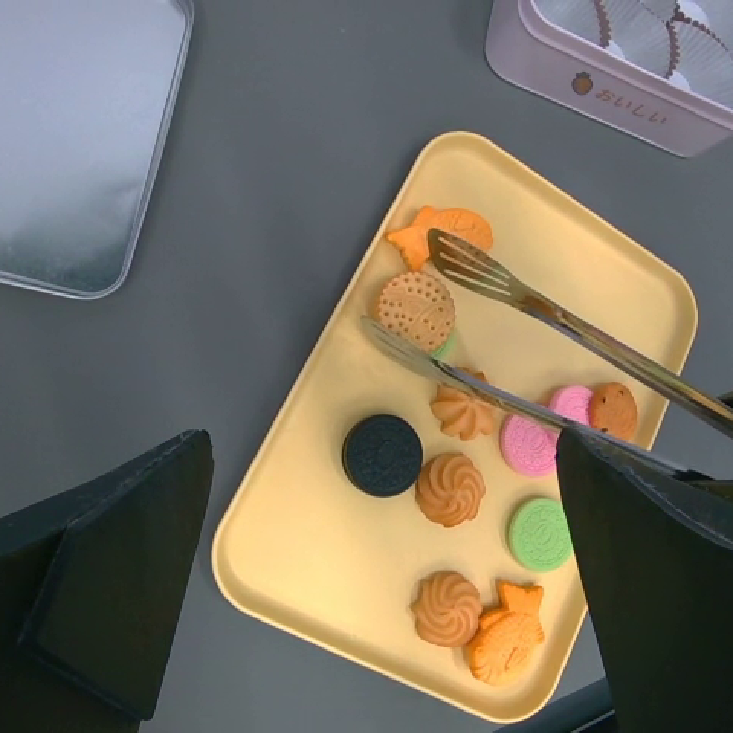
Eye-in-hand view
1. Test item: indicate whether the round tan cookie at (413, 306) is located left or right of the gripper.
right
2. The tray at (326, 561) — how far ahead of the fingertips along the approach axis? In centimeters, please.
5 centimeters
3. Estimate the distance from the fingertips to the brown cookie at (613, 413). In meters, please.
0.26 meters
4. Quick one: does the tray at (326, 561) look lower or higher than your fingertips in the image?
lower
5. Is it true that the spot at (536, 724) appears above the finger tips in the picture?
no
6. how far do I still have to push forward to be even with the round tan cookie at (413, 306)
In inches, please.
6 inches
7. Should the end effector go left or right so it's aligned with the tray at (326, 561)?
left
